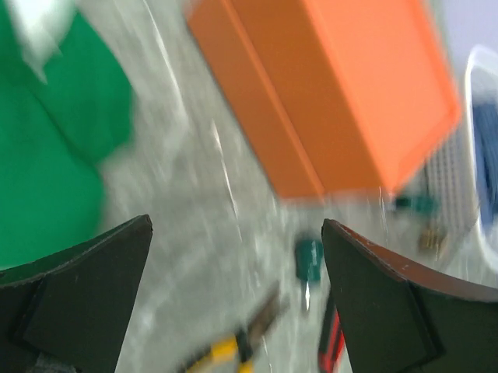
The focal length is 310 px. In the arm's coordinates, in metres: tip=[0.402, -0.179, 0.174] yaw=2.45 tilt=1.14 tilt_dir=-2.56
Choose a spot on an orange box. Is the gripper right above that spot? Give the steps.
Orange box: pixel (338, 87)
Where the gripper would land: (150, 231)
Error right in the picture ≈ 0.093 m
Error up in the picture ≈ 0.106 m
Picture right, in the arm's axes = (cos(yaw), sin(yaw)) = (cos(2.45), sin(2.45)) = (-0.770, 0.638)
Picture up, in the arm's axes = (-sin(yaw), cos(yaw)) = (-0.638, -0.770)
Move = error right × picture right + error up × picture up = 0.093 × (-0.770, 0.638) + 0.106 × (-0.638, -0.770) = (-0.139, -0.022) m
Target = tip + move = (0.402, -0.179) + (-0.139, -0.022) = (0.263, -0.201) m
Distance to move = √((-0.139)² + (-0.022)²) = 0.141 m
Lined up (within 0.02 m)? 0.141 ≥ 0.02, so no
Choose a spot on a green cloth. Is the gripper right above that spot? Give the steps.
Green cloth: pixel (63, 123)
Where the gripper would land: (150, 231)
Error right in the picture ≈ -0.079 m
Error up in the picture ≈ 0.080 m
Picture right, in the arm's axes = (cos(yaw), sin(yaw)) = (cos(2.45), sin(2.45)) = (-0.770, 0.638)
Picture up, in the arm's axes = (-sin(yaw), cos(yaw)) = (-0.638, -0.770)
Move = error right × picture right + error up × picture up = -0.079 × (-0.770, 0.638) + 0.080 × (-0.638, -0.770) = (0.010, -0.112) m
Target = tip + move = (0.402, -0.179) + (0.010, -0.112) = (0.412, -0.291) m
Distance to move = √(0.010² + (-0.112)²) = 0.112 m
Lined up (within 0.02 m)? 0.112 ≥ 0.02, so no
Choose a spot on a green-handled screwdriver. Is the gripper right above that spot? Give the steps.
Green-handled screwdriver: pixel (308, 248)
Where the gripper would land: (150, 231)
Error right in the picture ≈ 0.175 m
Error up in the picture ≈ -0.015 m
Picture right, in the arm's axes = (cos(yaw), sin(yaw)) = (cos(2.45), sin(2.45)) = (-0.770, 0.638)
Picture up, in the arm's axes = (-sin(yaw), cos(yaw)) = (-0.638, -0.770)
Move = error right × picture right + error up × picture up = 0.175 × (-0.770, 0.638) + (-0.015) × (-0.638, -0.770) = (-0.125, 0.123) m
Target = tip + move = (0.402, -0.179) + (-0.125, 0.123) = (0.277, -0.056) m
Distance to move = √((-0.125)² + 0.123²) = 0.175 m
Lined up (within 0.02 m)? 0.175 ≥ 0.02, so no
